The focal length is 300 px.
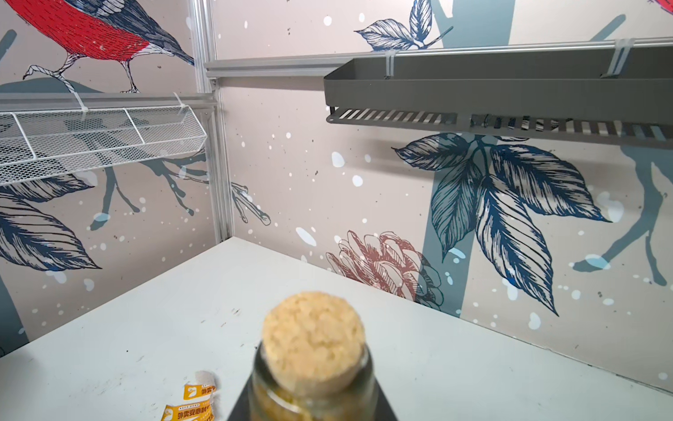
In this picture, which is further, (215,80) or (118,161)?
(215,80)

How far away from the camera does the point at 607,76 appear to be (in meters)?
0.390

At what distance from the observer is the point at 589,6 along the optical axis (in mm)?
425

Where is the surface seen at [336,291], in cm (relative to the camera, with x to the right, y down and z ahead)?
(-0.3, 15.8, 63.1)

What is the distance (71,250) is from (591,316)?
928 mm

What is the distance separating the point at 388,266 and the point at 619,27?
0.481m

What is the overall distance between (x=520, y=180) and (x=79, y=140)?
0.739 meters

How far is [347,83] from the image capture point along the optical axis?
42.8 centimetres

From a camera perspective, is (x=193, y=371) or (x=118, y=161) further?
(x=118, y=161)

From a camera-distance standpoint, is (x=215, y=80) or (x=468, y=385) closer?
(x=468, y=385)

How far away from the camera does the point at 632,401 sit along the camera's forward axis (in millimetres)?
448

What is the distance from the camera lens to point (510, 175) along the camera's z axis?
51.9cm

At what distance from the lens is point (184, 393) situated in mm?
399

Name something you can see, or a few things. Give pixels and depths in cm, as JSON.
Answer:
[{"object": "cork", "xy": [312, 336], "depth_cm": 6.5}]

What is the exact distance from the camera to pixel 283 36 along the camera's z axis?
0.632 m

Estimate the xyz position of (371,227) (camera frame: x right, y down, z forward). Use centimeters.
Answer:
(7.4, 3.4, 66.0)

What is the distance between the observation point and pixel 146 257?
0.683 m

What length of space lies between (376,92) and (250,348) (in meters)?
0.413
